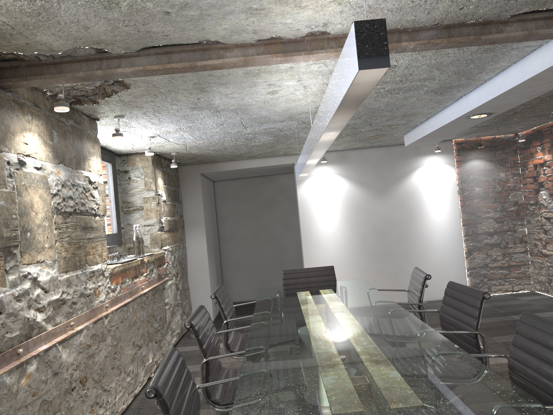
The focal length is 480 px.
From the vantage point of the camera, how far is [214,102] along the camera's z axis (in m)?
3.31

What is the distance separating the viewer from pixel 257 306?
3.35 metres

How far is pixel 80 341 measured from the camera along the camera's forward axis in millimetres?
2902

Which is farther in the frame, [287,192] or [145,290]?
[287,192]

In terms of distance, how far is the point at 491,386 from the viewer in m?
1.54

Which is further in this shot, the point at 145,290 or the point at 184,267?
the point at 184,267

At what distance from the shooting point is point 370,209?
6.51m

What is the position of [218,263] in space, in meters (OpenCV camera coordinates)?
(-0.92, 0.88, 7.58)

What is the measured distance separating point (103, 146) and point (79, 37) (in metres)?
2.68

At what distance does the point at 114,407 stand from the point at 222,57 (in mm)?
2473

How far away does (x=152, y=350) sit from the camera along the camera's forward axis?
4.40 metres

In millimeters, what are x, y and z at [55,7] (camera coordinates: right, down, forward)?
(-805, -726, 1743)

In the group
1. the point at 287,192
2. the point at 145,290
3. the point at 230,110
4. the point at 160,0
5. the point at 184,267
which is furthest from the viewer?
the point at 287,192

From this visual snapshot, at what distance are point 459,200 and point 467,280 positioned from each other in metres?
1.09

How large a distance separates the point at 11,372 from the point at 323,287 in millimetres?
2377

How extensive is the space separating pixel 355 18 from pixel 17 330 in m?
2.07

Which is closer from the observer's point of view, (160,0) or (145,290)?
(160,0)

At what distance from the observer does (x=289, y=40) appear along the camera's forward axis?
7.44 feet

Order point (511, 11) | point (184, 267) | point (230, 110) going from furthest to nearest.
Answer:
point (184, 267)
point (230, 110)
point (511, 11)

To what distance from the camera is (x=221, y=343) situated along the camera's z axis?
5.26 m

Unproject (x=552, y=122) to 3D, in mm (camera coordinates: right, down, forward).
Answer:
(2431, -744, 4215)

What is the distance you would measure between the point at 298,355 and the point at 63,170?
1.80 meters

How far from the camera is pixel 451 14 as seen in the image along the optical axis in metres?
2.16
